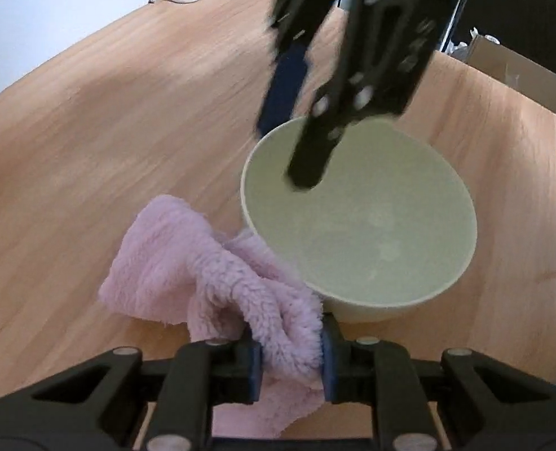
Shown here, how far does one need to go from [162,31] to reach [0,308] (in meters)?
0.296

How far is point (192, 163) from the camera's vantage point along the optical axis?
26.6 centimetres

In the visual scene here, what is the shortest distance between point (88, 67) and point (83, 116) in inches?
2.82

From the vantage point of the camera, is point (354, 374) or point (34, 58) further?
point (34, 58)

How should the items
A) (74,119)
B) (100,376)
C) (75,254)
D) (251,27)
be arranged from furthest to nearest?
(251,27) → (74,119) → (75,254) → (100,376)

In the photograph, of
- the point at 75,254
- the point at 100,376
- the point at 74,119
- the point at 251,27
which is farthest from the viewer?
the point at 251,27

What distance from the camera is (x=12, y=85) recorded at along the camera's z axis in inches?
11.99

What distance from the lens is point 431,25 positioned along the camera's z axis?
0.123 m

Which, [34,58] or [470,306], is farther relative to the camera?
[34,58]

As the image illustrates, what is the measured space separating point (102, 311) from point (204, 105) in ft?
0.563

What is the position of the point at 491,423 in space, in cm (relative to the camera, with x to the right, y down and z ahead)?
(3.6, 3.4, 5.9)

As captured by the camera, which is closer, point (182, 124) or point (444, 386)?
point (444, 386)

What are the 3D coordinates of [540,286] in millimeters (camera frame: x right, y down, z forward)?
(182, 43, 250)

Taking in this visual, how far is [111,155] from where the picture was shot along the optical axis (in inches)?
10.36

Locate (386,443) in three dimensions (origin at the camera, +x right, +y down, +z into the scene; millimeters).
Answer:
(16, 34, 58)

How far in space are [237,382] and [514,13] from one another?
192.8 centimetres

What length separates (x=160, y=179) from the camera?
25.6cm

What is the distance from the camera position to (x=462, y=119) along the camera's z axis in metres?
0.346

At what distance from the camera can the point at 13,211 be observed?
8.93 inches

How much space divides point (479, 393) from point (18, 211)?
258 mm

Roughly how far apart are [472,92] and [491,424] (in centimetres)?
39.4

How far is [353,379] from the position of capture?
94mm

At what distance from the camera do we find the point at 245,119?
298 millimetres
